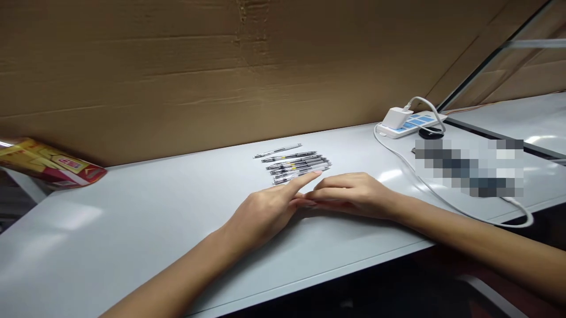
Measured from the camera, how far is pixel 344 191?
0.577 feet

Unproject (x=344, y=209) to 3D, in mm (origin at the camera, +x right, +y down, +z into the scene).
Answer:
(79, 95, 199)

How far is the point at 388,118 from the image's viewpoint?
15.41 inches

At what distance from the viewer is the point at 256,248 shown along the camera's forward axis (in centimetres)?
16.9

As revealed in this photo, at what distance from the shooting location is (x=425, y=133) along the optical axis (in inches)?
15.12

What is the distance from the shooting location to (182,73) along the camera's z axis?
0.867 feet

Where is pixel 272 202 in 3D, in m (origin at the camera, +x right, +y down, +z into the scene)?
(-0.020, 0.067, 0.162)

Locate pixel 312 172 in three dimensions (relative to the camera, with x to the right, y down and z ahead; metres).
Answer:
(0.031, 0.025, 0.186)

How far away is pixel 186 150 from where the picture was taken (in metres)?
0.38

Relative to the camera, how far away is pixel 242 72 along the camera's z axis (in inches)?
11.35

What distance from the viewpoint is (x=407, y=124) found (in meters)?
0.40

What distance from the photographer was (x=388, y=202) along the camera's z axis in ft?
0.58

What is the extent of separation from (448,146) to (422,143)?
5.0cm
